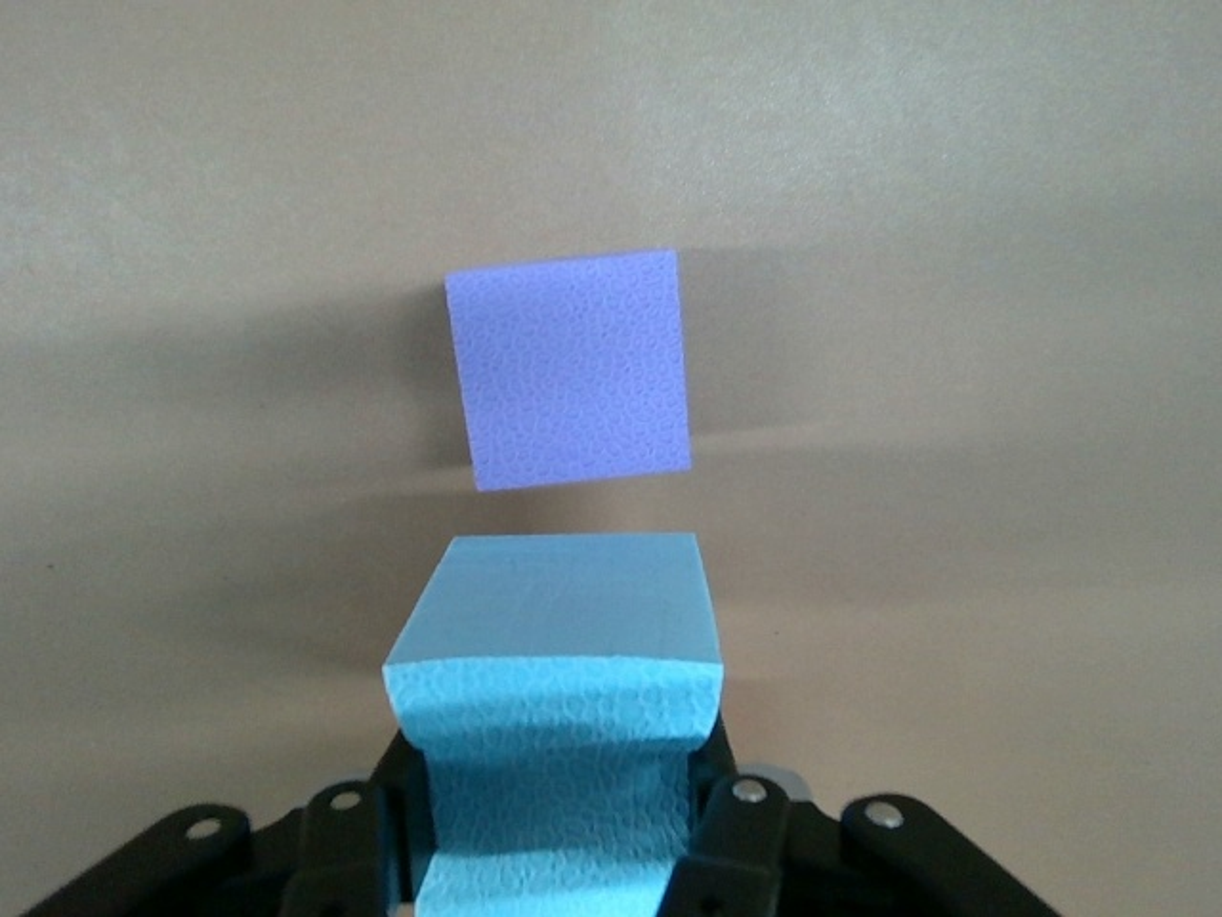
How wide must the gripper open to fit around the purple block seen at [569, 369]?
a. 13 cm
b. 9 cm
c. 20 cm
d. 6 cm
=> d. 6 cm
Which is closer: the blue block seen at [558, 717], the purple block seen at [569, 369]?
a. the purple block
b. the blue block
=> b. the blue block
Estimate how far the purple block seen at [569, 369] lies from the blue block seen at [558, 717] in the physical scene.
a. 9 cm
b. 16 cm
=> a. 9 cm
